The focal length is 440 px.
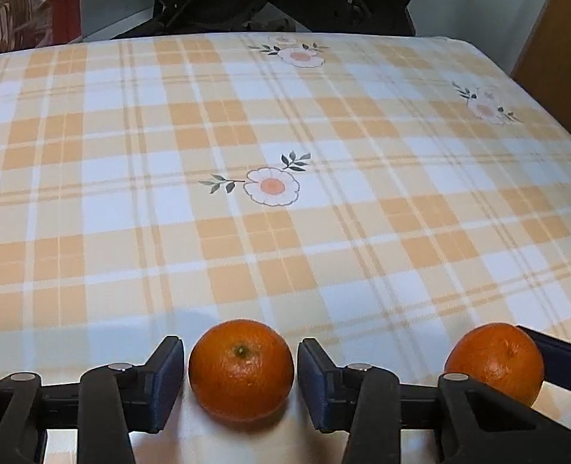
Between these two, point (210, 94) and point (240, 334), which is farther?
point (210, 94)

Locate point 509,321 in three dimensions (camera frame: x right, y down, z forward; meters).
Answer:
(0.123, 0.048, 0.217)

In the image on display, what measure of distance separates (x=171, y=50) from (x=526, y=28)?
3.766ft

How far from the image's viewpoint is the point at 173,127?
26.2 centimetres

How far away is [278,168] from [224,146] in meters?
0.03

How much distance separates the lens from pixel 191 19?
124.5 cm

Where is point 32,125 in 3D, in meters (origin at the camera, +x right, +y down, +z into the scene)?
(-0.158, -0.069, 0.241)

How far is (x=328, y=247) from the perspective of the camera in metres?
0.22

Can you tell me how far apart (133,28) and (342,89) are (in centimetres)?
113.1

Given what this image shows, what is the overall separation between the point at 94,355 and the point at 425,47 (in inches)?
17.14

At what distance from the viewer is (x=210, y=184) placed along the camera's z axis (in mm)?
235

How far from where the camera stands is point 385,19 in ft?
3.24

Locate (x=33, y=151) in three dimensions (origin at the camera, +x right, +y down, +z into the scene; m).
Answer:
(-0.146, -0.048, 0.227)

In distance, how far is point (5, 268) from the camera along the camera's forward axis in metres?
0.18

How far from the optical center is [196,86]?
29.6cm

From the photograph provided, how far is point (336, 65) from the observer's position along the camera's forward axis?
1.168 ft

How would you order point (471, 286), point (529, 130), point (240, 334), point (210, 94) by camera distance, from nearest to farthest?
point (240, 334), point (471, 286), point (210, 94), point (529, 130)

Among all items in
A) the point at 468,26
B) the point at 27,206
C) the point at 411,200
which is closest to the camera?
the point at 27,206

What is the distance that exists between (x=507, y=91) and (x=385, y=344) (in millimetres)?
351

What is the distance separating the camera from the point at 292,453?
155mm

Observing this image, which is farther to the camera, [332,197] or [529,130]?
[529,130]

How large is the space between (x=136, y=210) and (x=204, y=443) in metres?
0.12

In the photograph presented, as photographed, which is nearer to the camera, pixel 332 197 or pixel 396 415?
pixel 396 415
